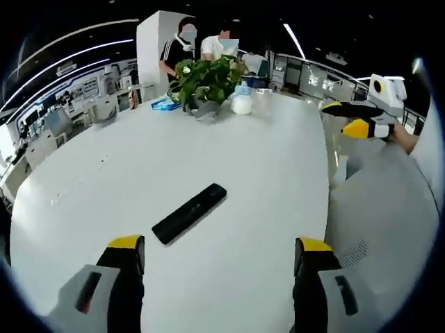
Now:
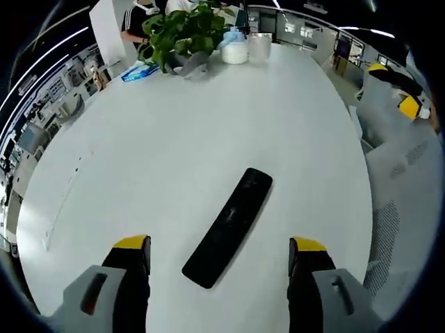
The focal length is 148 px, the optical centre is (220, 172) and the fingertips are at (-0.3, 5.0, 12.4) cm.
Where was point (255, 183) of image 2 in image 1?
[214, 192]
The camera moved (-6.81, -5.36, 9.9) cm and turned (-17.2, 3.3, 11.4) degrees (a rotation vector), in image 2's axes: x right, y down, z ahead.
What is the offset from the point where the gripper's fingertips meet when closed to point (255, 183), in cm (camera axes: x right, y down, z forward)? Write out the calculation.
In image 1: (214, 192)
Lens distortion: small
Corrected for the turn = (214, 192) rotated by (17.2, -3.3, -11.4) degrees = (205, 149)
Disparity in x = 205 - 255 = -50 px
Pixels from centre = 205 - 220 = -15 px
Depth = (focal length × move right - pixels from centre × move ahead) / disparity = (148 × (-6.81) - (-15) × 9.9) / (-50) = (-1007.88 - (-148.5)) / (-50) = -859.38 / (-50) = 17.2 cm
Right of the camera ≈ 4.2 cm
Down from the camera ≈ 1.4 cm
From the fingertips = (right, down, depth) - fingertips = (4.2, 1.4, 17.2) - (-0.3, 5.0, 12.4) = (4.5, -3.6, 4.8) cm
Would closing now pinch that exact spot? no
